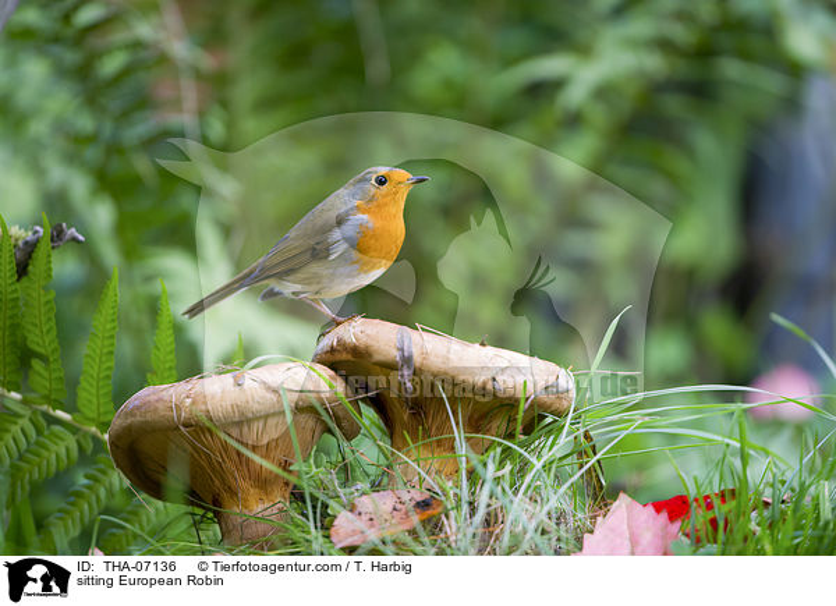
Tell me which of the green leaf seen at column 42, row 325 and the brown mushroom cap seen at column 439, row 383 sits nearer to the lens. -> brown mushroom cap
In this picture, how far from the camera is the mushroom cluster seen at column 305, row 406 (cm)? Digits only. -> 54.5
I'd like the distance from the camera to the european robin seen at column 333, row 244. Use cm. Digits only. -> 56.5
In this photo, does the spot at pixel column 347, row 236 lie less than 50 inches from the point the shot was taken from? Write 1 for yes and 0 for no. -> 1
